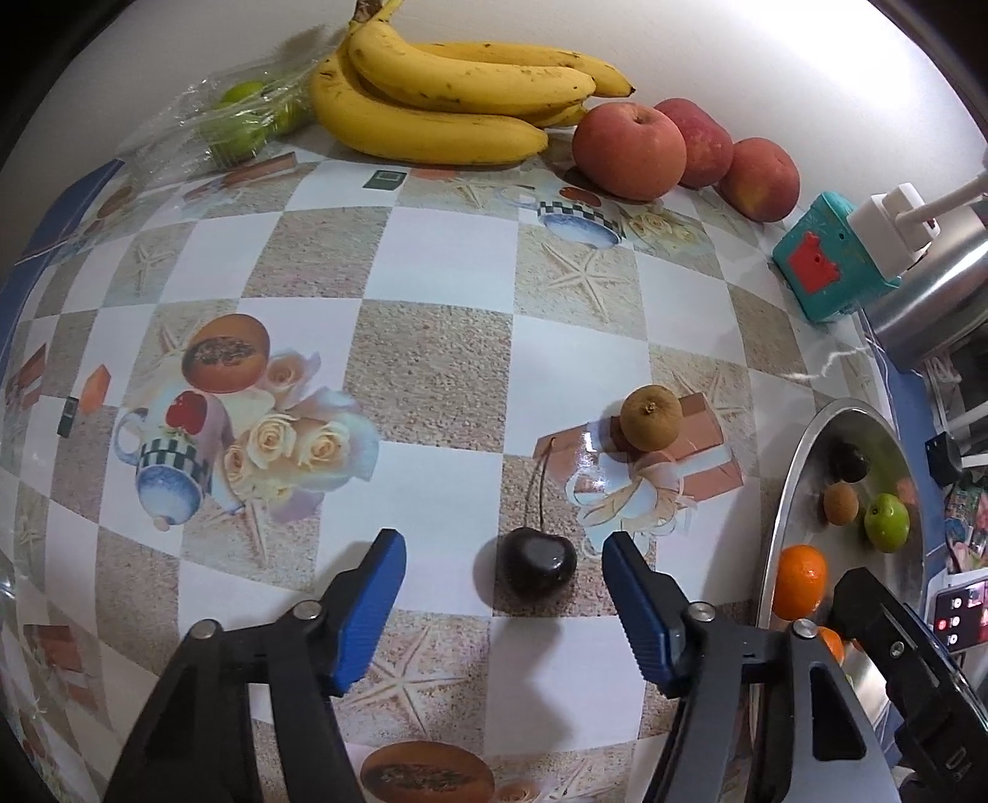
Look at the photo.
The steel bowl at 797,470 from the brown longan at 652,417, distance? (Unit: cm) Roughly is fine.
About 8 centimetres
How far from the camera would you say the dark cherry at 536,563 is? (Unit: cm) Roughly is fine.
About 12 centimetres
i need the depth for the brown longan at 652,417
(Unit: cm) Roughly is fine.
About 13 centimetres
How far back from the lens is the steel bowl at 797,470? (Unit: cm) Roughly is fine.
About 13 centimetres
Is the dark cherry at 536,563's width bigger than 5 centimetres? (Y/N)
N
